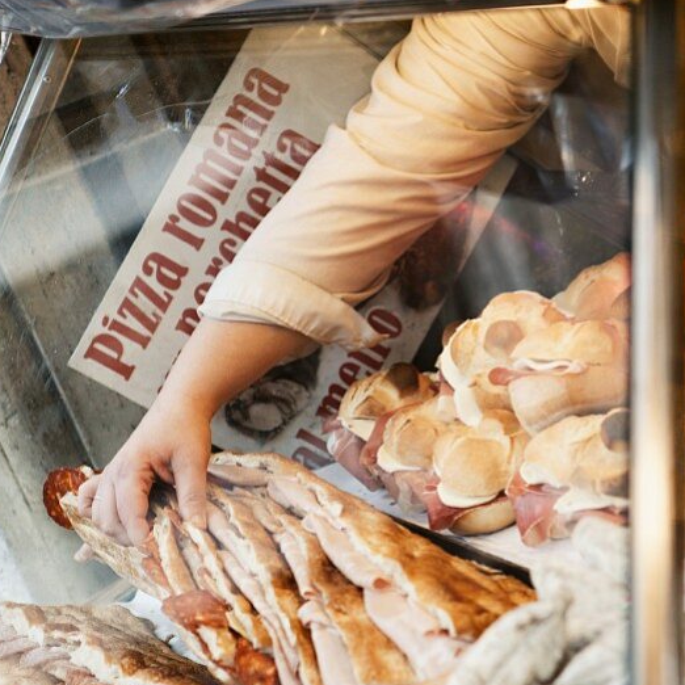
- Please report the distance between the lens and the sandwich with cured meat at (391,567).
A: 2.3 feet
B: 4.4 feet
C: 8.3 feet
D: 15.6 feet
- B: 4.4 feet
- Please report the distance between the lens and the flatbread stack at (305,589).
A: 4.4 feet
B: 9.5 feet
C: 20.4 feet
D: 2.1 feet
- A: 4.4 feet
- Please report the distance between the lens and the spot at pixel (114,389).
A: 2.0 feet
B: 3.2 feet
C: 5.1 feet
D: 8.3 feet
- C: 5.1 feet
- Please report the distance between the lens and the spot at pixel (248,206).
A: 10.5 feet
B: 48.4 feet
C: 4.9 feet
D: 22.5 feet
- C: 4.9 feet
